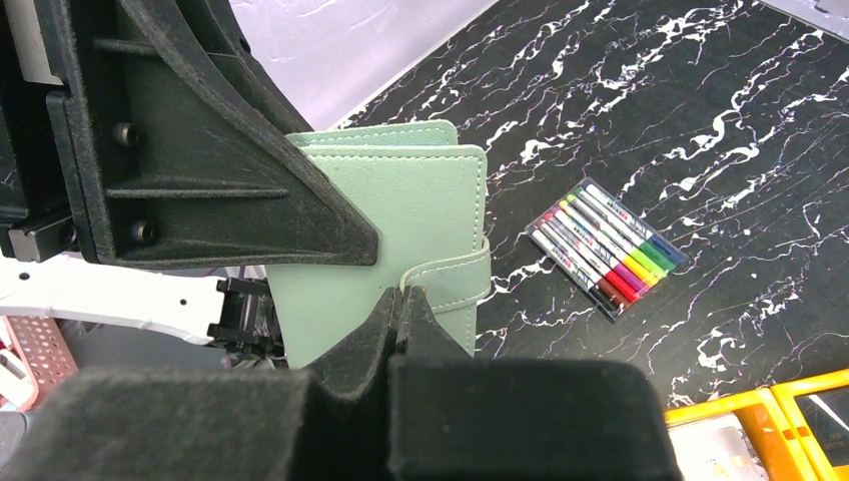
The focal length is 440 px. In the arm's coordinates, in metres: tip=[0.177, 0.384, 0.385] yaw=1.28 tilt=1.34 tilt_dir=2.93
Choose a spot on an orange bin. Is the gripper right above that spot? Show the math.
Orange bin: at (770, 433)
Where the gripper would land: (527, 401)
Offset right in the picture ≈ 0.195 m
Offset up in the picture ≈ -0.040 m
Picture right, in the arm's axes = (cos(yaw), sin(yaw)) = (cos(1.28), sin(1.28)) = (0.287, 0.958)
Picture up, in the arm's axes = (-sin(yaw), cos(yaw)) = (-0.958, 0.287)
Move = offset right × picture right + offset up × picture up = 0.195 × (0.287, 0.958) + (-0.040) × (-0.958, 0.287) = (0.094, 0.175) m
New position = tip + move = (0.177, 0.384) + (0.094, 0.175) = (0.271, 0.559) m
Distance to move = √(0.094² + 0.175²) = 0.199 m
Lined up (within 0.02 m)? 0.199 ≥ 0.02, so no
